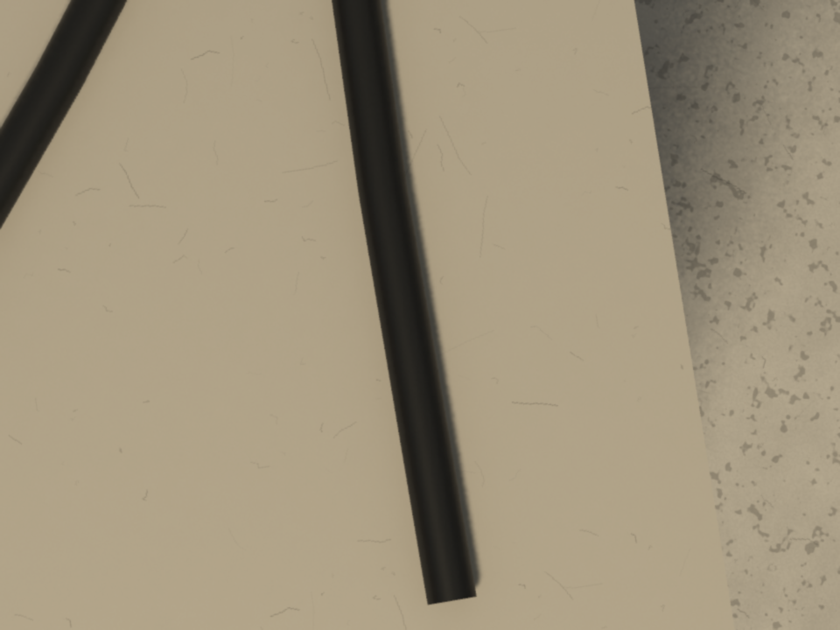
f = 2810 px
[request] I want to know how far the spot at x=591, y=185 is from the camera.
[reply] approx. 36.6 cm
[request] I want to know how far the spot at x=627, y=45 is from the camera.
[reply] approx. 36.7 cm
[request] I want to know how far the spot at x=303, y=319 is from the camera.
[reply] approx. 36.3 cm
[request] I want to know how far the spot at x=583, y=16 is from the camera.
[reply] approx. 36.8 cm
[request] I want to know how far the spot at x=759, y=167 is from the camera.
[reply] approx. 93.1 cm
